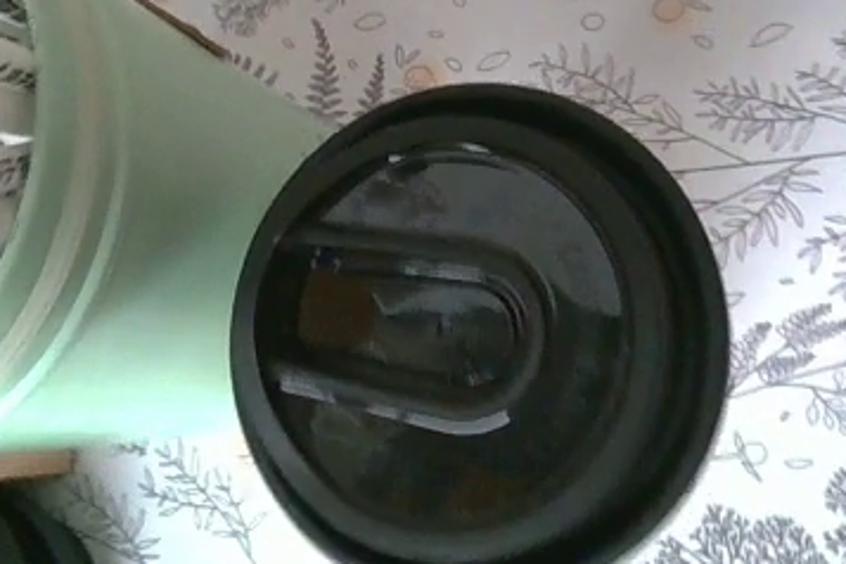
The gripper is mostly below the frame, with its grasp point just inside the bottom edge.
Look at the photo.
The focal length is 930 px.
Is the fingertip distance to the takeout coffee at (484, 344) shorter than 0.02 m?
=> Nope
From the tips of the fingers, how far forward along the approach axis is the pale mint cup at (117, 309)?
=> 0.066 m
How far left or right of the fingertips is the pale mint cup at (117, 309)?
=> 0.055 m to the left
